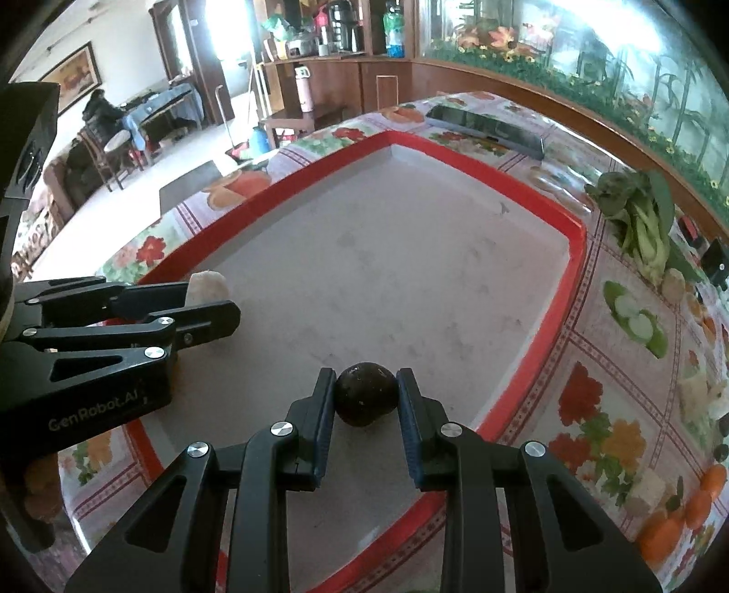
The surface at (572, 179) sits 24.4 cm from the camera.
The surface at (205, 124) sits 264.7 cm from the camera.
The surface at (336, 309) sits 15.8 cm from the camera.
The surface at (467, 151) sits 26.8 cm from the camera.
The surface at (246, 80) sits 299.0 cm from the camera.
